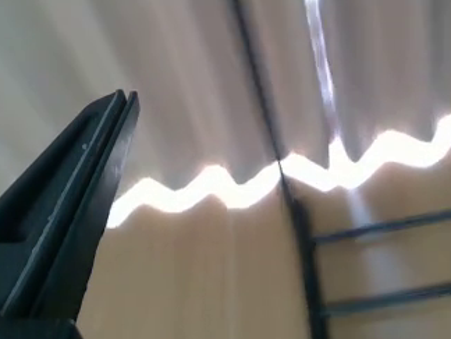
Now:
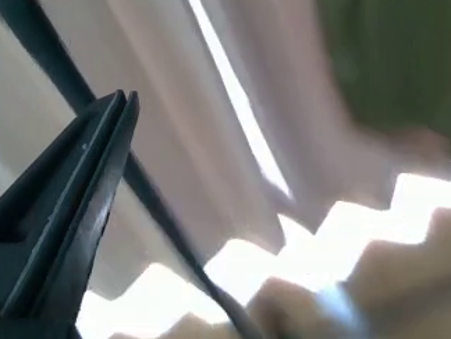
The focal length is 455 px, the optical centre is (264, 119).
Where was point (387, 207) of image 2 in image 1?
[429, 140]
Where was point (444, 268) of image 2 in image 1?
out of view
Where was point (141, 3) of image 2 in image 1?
out of view
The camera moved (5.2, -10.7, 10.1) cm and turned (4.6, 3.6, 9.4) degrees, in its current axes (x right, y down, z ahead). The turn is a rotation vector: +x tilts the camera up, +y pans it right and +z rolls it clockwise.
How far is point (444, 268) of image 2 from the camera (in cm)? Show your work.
Match in image 1: out of view, so can't triangulate
Estimated depth ≈ 85.2 cm
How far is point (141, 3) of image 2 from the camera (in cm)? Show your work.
Match in image 1: out of view, so can't triangulate
Estimated depth ≈ 56.9 cm
